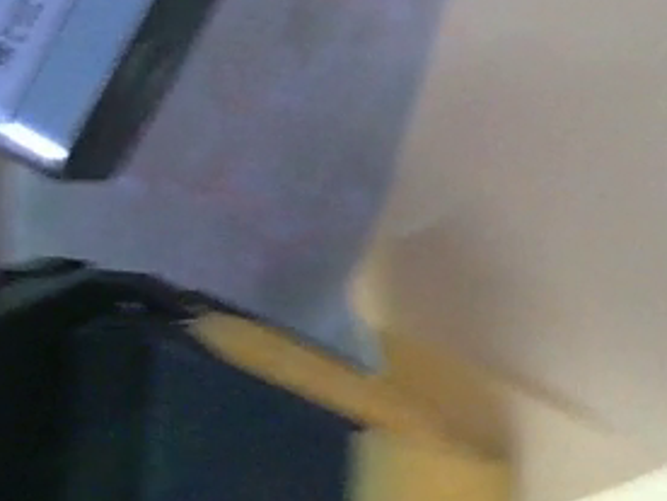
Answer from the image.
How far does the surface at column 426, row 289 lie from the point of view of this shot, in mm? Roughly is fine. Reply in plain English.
About 187 millimeters from the camera.
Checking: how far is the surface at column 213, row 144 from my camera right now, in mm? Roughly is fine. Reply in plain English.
Roughly 232 millimeters from the viewpoint.
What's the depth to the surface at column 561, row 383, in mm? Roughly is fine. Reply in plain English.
Maybe 165 millimeters.
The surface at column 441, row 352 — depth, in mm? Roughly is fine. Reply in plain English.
About 184 millimeters from the camera.
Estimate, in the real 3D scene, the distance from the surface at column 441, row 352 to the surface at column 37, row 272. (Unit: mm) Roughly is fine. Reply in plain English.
It comes to 76 millimeters.
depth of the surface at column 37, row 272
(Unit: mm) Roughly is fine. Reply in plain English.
Estimated at 169 millimeters.
